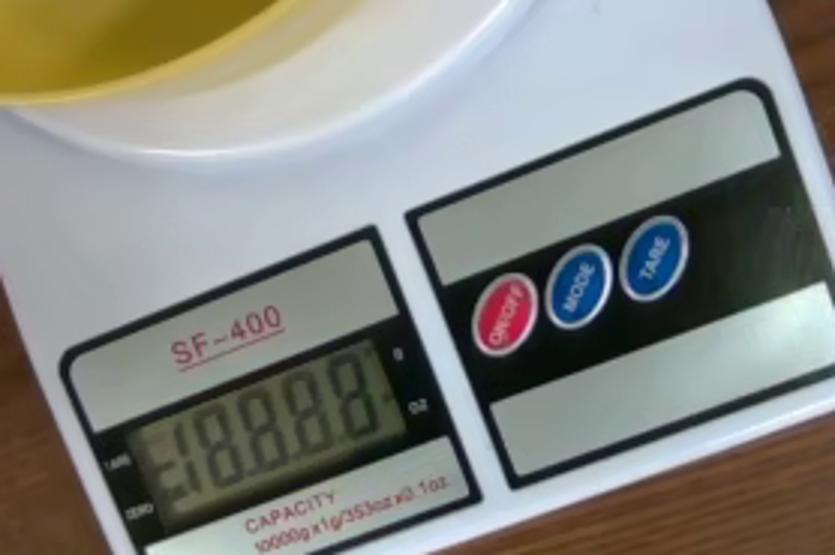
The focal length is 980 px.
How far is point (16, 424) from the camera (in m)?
0.22
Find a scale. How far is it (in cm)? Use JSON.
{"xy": [412, 322], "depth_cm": 18.3}
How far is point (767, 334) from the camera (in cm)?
17.8
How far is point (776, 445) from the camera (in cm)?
19.4
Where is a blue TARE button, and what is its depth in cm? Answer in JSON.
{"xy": [659, 244], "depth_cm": 17.7}
